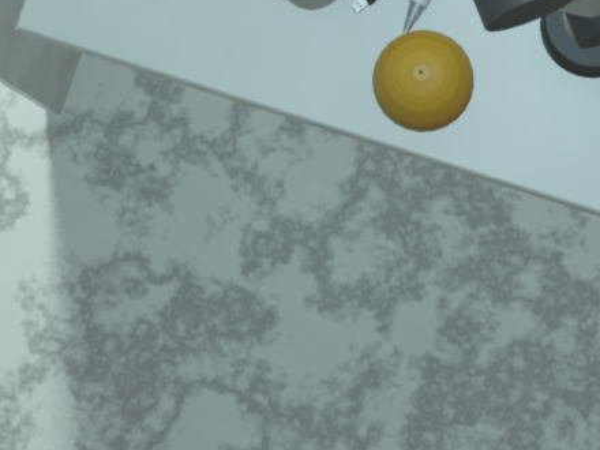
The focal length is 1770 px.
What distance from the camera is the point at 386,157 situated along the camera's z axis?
2.128 m

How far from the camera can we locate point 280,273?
2.130 meters

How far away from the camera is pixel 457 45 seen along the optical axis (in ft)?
4.567

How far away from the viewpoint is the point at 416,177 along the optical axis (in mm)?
2122

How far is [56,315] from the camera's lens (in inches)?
84.93

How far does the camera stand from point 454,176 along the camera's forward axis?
6.944 feet

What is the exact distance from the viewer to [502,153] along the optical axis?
4.701 feet

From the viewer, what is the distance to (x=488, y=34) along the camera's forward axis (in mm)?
1443

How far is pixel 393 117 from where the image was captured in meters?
1.397
